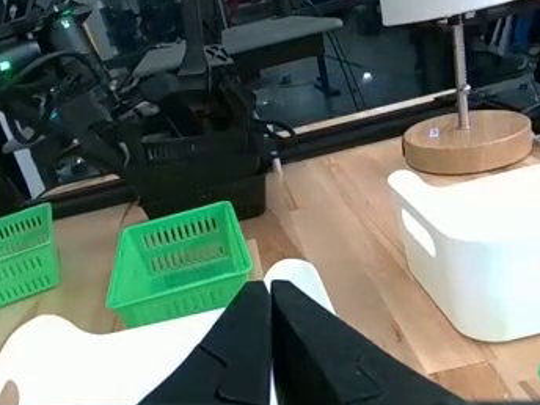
the white basket at <104, 363> depth (from camera) (centimeters) ... 35.4
depth reading for point <396, 225> (centimeters) ... 51.3
point <35, 266> depth estimate (centimeters) ... 51.7
depth of point <481, 51> (centimeters) ... 300.0
nearer item, point <452, 120> vs point <412, 218> ... point <412, 218>
